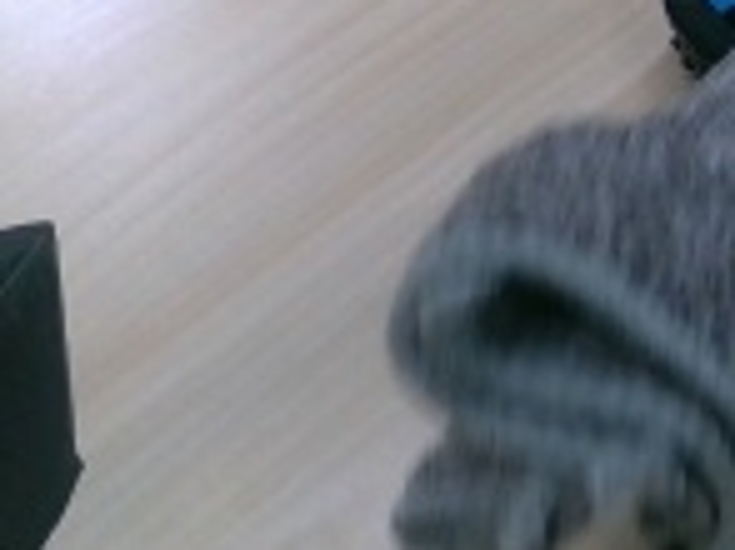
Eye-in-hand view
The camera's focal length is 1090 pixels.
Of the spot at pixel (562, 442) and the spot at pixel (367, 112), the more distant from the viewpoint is the spot at pixel (367, 112).
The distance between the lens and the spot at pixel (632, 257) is fourteen centimetres.
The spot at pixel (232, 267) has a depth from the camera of twenty-eight centimetres.
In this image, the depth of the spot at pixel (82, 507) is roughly twenty-four centimetres.
